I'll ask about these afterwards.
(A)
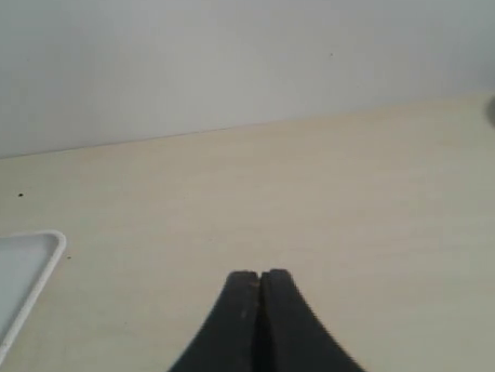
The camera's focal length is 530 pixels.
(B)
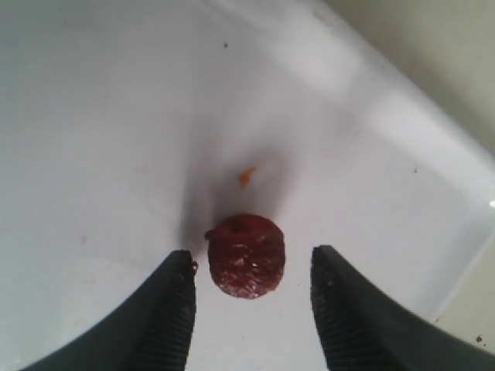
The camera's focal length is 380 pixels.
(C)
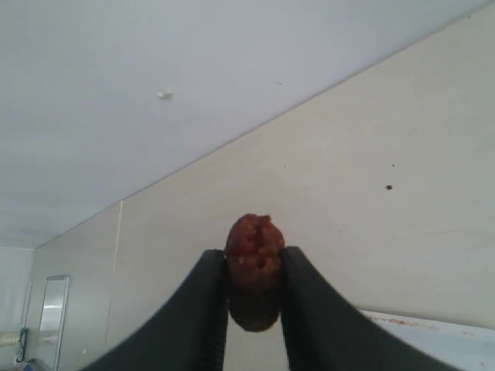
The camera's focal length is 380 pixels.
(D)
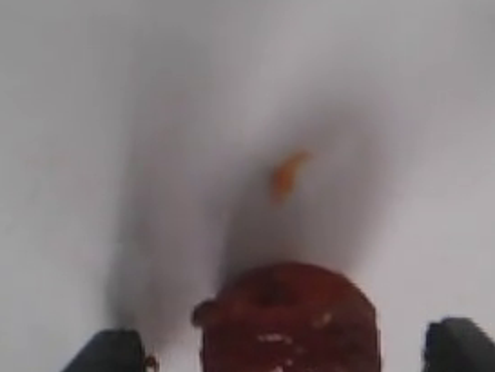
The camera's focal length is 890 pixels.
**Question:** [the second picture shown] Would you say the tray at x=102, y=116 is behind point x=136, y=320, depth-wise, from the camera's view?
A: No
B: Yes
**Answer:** B

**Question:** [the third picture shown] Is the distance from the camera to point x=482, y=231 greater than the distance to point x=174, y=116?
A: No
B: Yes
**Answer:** A

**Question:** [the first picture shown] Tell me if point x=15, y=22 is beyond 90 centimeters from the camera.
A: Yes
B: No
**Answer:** B

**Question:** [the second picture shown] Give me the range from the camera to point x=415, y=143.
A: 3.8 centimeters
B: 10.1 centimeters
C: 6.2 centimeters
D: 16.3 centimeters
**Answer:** D

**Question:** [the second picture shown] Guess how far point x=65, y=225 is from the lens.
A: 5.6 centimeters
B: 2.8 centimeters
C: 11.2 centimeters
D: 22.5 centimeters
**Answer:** C

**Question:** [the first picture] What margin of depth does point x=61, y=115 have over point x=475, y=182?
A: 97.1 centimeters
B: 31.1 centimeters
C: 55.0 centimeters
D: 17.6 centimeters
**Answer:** D

